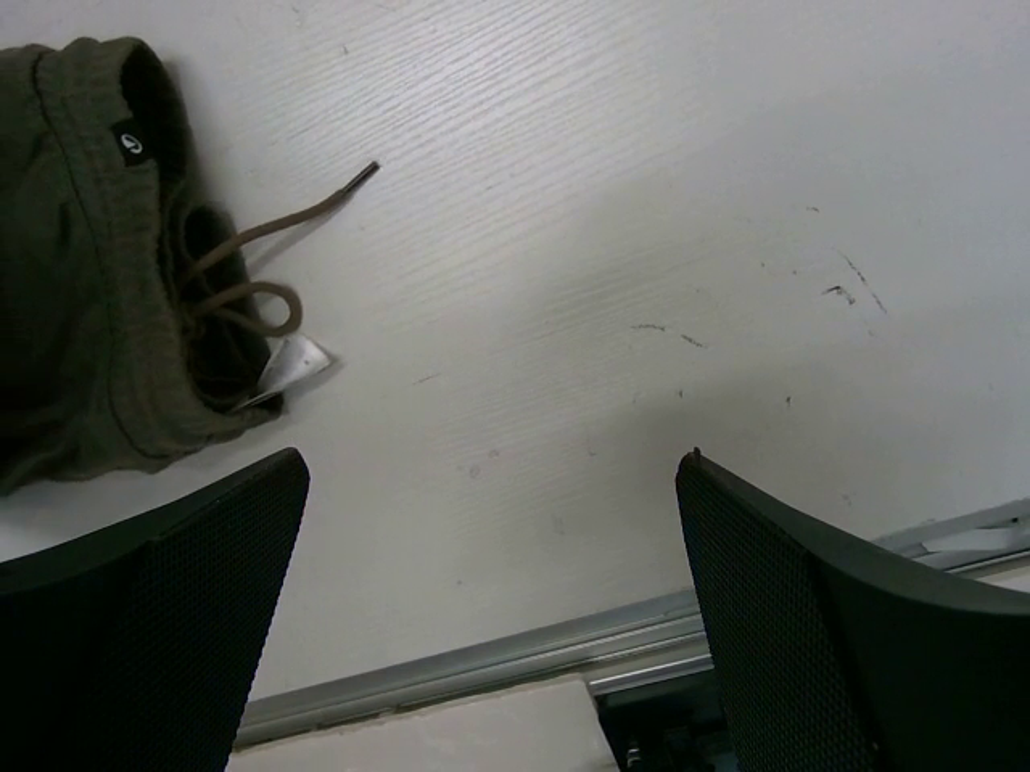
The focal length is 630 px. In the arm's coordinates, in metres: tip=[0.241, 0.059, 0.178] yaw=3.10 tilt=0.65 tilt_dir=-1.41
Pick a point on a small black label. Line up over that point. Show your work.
Small black label: at (126, 132)
Spot straight below the gripper: (557, 345)
Error right in the image: about -0.188 m
Error up in the image: about 0.096 m
Image right, in the arm's axes = (cos(yaw), sin(yaw)) = (cos(3.10), sin(3.10)) = (-0.999, 0.042)
Image up, in the arm's axes = (-sin(yaw), cos(yaw)) = (-0.042, -0.999)
Move = error right * image right + error up * image up = -0.188 * (-0.999, 0.042) + 0.096 * (-0.042, -0.999) = (0.184, -0.104) m
New position = tip + move = (0.241, 0.059) + (0.184, -0.104) = (0.425, -0.045) m
Length of the move = sqrt(0.184^2 + (-0.104)^2) = 0.211 m
Lined up before moving (within 0.02 m)? 0.211 >= 0.02, so no
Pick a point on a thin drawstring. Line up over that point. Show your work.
Thin drawstring: at (213, 306)
Spot straight below the gripper: (557, 345)
Error right in the image: about -0.167 m
Error up in the image: about 0.018 m
Image right, in the arm's axes = (cos(yaw), sin(yaw)) = (cos(3.10), sin(3.10)) = (-0.999, 0.042)
Image up, in the arm's axes = (-sin(yaw), cos(yaw)) = (-0.042, -0.999)
Move = error right * image right + error up * image up = -0.167 * (-0.999, 0.042) + 0.018 * (-0.042, -0.999) = (0.166, -0.025) m
New position = tip + move = (0.241, 0.059) + (0.166, -0.025) = (0.407, 0.034) m
Length of the move = sqrt(0.166^2 + (-0.025)^2) = 0.168 m
Lined up before moving (within 0.02 m)? 0.168 >= 0.02, so no
